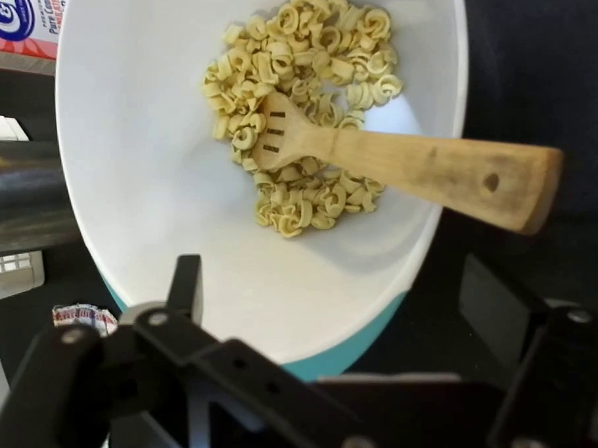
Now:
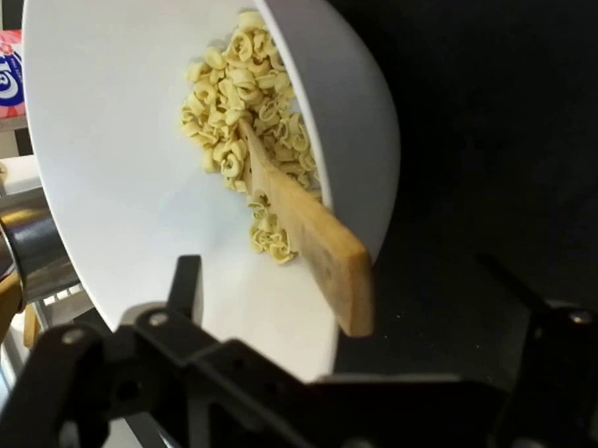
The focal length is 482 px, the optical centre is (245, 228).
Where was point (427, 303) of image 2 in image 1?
[423, 293]
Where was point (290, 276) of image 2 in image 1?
[297, 252]
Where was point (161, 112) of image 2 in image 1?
[189, 69]
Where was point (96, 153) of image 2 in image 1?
[119, 91]
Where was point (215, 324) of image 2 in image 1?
[216, 285]
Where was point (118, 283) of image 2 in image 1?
[115, 230]
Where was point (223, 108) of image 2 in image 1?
[254, 79]
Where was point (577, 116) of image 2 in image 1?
out of view
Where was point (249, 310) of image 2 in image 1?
[252, 276]
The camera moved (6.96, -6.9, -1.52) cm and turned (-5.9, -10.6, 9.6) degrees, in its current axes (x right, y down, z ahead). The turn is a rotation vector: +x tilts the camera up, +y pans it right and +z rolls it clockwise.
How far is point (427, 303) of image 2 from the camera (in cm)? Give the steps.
Match in image 1: (423, 293)
Lens distortion: small
Corrected for the turn = (423, 293) rotated by (5.9, 10.6, -9.6) degrees = (537, 206)
Shift in x = 537 − 427 = 110 px
Pixels from centre = 537 − 245 = 292 px
Depth = (focal length × move right − pixels from centre × move ahead) ÷ shift = (482 × 6.96 − 292 × (-1.52)) ÷ 110 = (3354.72 − (-443.84)) ÷ 110 = 3798.56 ÷ 110 = 34.5 cm
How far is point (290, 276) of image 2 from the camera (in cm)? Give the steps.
Match in image 1: (297, 252)
Lens distortion: small
Corrected for the turn = (297, 252) rotated by (5.9, 10.6, -9.6) degrees = (389, 185)
Shift in x = 389 − 290 = 99 px
Pixels from centre = 389 − 245 = 144 px
Depth = (focal length × move right − pixels from centre × move ahead) ÷ shift = (482 × 6.96 − 144 × (-1.52)) ÷ 99 = (3354.72 − (-218.88)) ÷ 99 = 3573.6 ÷ 99 = 36.1 cm
